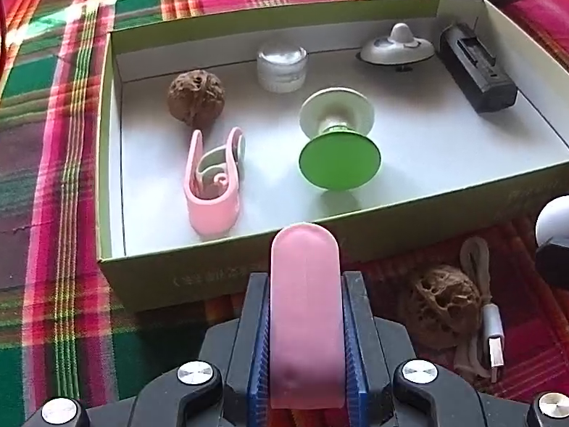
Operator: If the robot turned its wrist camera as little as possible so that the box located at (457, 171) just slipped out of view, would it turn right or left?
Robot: left
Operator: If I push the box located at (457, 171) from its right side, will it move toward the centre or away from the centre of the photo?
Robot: toward the centre
